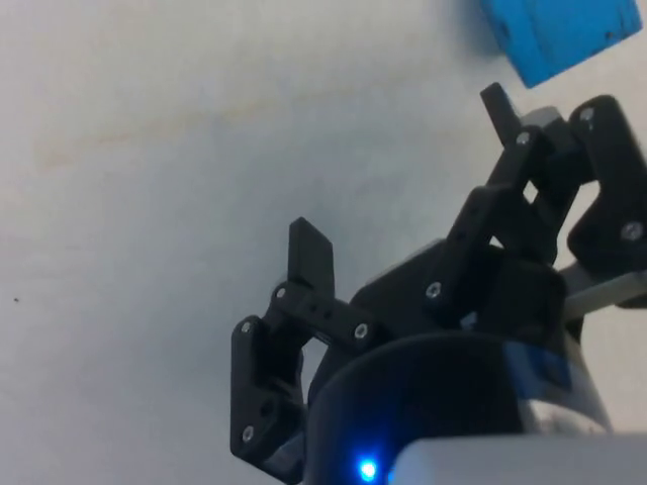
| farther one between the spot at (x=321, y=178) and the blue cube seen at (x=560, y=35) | the spot at (x=321, y=178) |
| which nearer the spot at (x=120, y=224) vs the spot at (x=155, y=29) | the spot at (x=155, y=29) |
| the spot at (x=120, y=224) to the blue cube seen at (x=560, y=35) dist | 25.6 cm |
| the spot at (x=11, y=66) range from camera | 31.2 cm |
